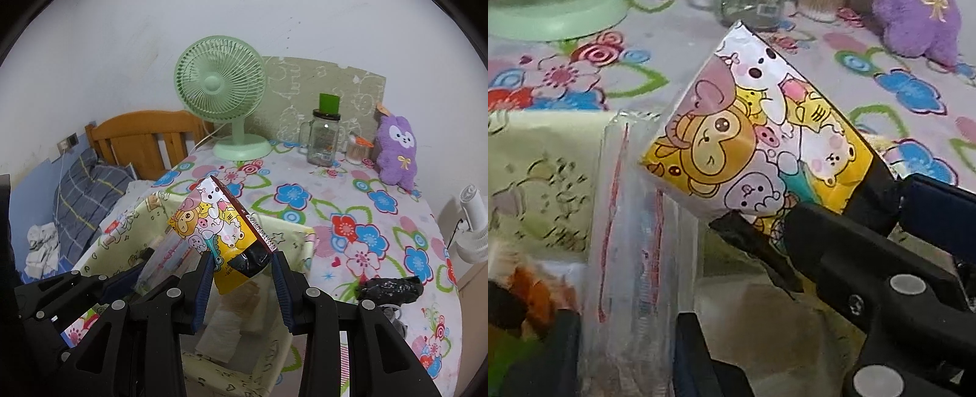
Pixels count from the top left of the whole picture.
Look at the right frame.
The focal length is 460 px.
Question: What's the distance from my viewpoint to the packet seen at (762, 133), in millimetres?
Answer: Around 123 millimetres.

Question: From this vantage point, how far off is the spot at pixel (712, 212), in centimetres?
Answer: 12.3 centimetres, roughly.

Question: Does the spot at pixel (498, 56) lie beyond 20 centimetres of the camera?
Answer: yes

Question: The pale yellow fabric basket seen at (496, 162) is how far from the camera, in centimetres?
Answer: About 17.8 centimetres from the camera.

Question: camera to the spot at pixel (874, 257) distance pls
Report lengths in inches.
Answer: I'd say 3.8 inches.

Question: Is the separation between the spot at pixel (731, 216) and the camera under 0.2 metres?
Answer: yes

